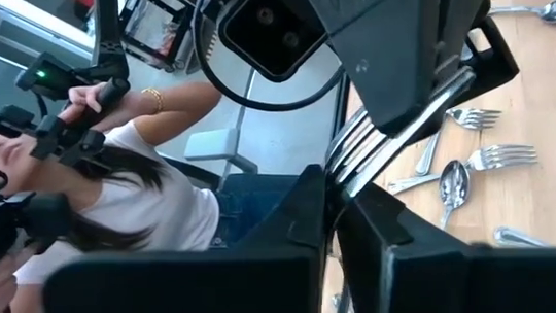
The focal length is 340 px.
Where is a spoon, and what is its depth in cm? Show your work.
Position in the image: (454, 182)
Endpoints: (440, 195), (468, 195)
Size in pixels = 468 - 440 = 28 px
Real size ≈ 3.3 cm
Distance = focal length * real size / size in pixels = 340 * 3.3 / 28 = 40.1 cm
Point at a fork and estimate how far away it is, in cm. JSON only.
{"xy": [497, 157], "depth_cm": 40.2}
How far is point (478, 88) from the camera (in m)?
0.18
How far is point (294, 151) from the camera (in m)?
2.09
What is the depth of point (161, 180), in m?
0.80
